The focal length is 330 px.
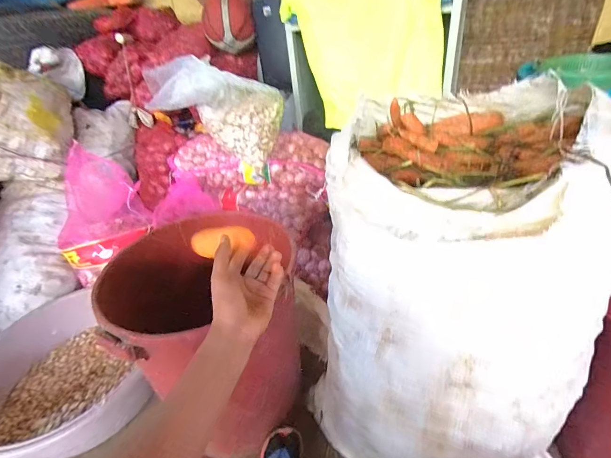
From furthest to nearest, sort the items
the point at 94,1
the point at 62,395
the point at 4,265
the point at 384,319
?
the point at 94,1
the point at 4,265
the point at 62,395
the point at 384,319

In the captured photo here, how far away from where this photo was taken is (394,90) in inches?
45.31

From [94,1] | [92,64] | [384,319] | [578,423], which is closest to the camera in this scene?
[384,319]

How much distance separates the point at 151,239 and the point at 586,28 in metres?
1.650

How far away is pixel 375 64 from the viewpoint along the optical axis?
1160 millimetres

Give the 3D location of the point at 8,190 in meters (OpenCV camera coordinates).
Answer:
(-1.123, -0.148, 1.258)

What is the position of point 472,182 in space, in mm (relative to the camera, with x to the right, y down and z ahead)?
(298, -82, 584)

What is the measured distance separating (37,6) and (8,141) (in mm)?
1049

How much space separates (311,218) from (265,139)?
0.324 m

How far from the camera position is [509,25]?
4.213 ft

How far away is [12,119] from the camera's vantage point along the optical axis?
1.155 meters

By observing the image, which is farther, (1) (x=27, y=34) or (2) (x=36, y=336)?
(1) (x=27, y=34)

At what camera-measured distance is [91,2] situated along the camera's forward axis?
1812 mm

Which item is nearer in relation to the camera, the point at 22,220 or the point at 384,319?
the point at 384,319

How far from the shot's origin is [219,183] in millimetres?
1291

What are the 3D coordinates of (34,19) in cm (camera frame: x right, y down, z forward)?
(-135.9, -105.6, 166.2)

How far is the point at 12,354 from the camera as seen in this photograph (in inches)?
41.81

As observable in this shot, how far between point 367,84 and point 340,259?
0.851m

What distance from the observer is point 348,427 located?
70.4 cm

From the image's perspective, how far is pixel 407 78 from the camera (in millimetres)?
1116

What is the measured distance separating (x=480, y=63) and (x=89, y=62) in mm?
1792

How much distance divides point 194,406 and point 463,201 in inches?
16.23

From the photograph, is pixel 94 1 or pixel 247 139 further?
pixel 94 1
